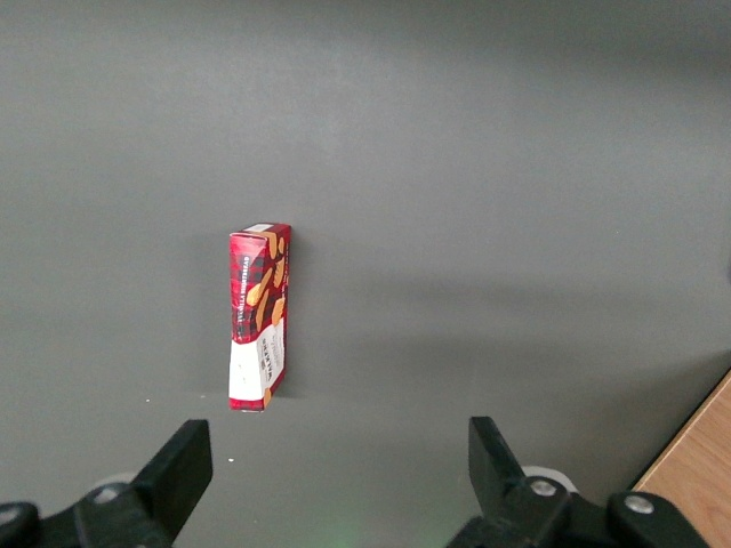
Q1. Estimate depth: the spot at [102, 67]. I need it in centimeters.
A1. 48.8 centimeters

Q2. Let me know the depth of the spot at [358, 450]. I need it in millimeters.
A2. 614 millimeters

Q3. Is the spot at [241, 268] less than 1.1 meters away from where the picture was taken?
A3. yes

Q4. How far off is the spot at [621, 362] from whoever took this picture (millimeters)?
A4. 575 millimeters

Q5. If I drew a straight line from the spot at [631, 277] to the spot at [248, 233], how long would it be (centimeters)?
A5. 46.1 centimeters

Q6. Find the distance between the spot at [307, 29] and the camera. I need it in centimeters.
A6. 47.7 centimeters

